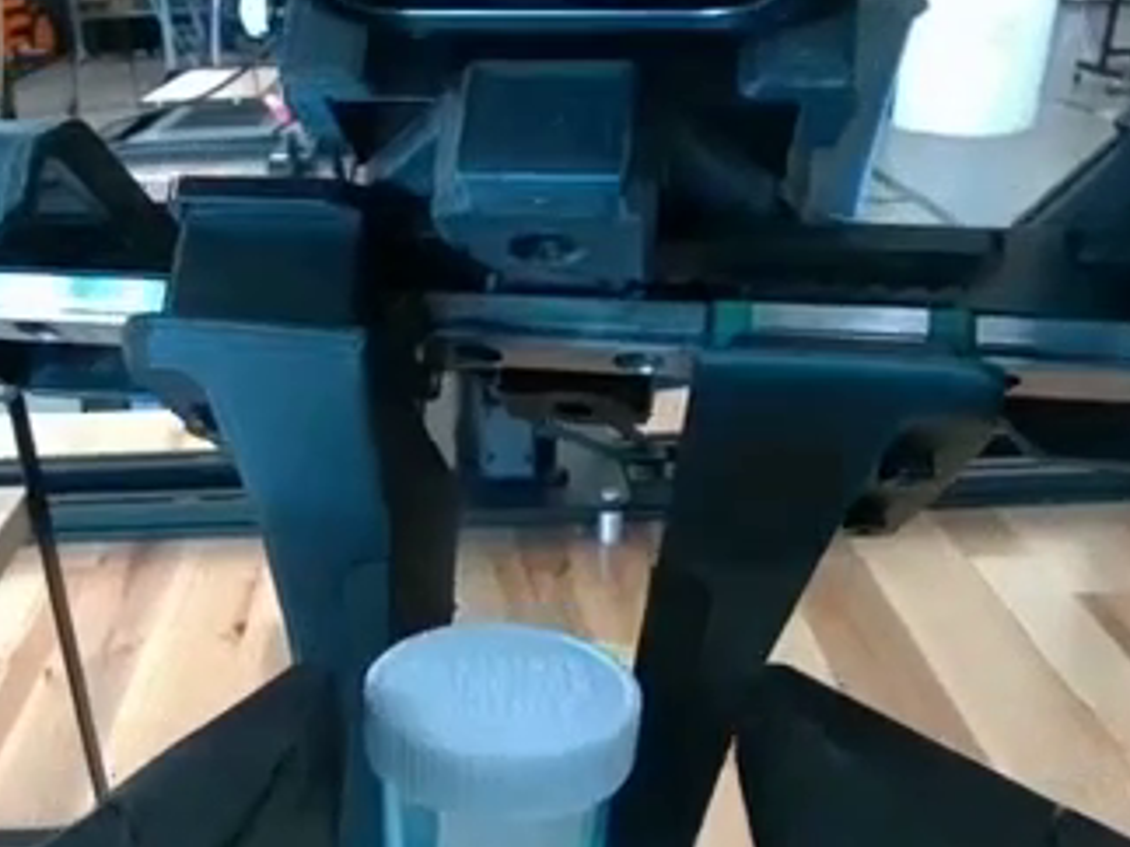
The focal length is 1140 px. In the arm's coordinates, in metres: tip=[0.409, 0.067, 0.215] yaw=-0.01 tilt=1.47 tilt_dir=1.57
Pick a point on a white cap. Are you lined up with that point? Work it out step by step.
White cap: pixel (502, 701)
Where the gripper would land if it went straight down: (563, 717)
Error right in the image ~ -0.006 m
Error up in the image ~ 0.001 m
Image right, in the arm's axes = (cos(yaw), sin(yaw)) = (cos(-0.01), sin(-0.01)) = (1.000, -0.010)
Image up, in the arm's axes = (-sin(yaw), cos(yaw)) = (0.010, 1.000)
Move = error right * image right + error up * image up = -0.006 * (1.000, -0.010) + 0.001 * (0.010, 1.000) = (-0.006, 0.001) m
New position = tip + move = (0.409, 0.067) + (-0.006, 0.001) = (0.403, 0.068) m
Distance to move = sqrt((-0.006)**2 + 0.001**2) = 0.006 m
Lined up (within 0.02 m)? 0.006 < 0.02, so yes
